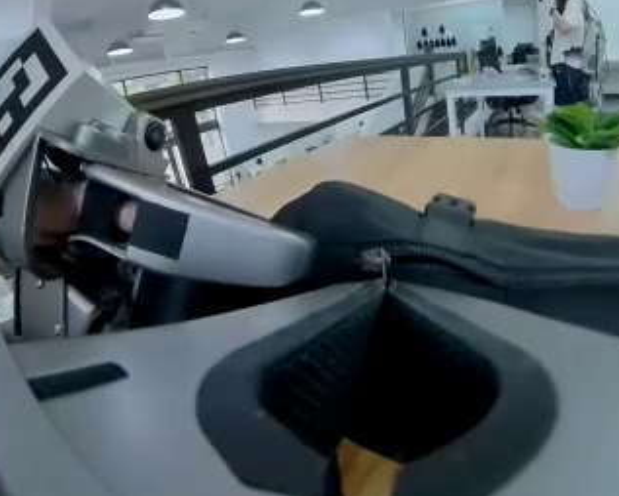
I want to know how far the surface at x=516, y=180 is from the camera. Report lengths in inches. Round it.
It's roughly 17 in from the lens.
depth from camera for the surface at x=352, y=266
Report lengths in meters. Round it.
I'd estimate 0.14 m.
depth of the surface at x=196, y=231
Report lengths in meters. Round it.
Looks like 0.12 m.
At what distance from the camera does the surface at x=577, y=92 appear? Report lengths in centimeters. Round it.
Roughly 127 cm from the viewpoint.
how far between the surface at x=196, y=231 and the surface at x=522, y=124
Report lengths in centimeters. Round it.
That's roughly 388 cm.
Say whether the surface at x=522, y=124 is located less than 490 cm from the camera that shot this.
Yes.
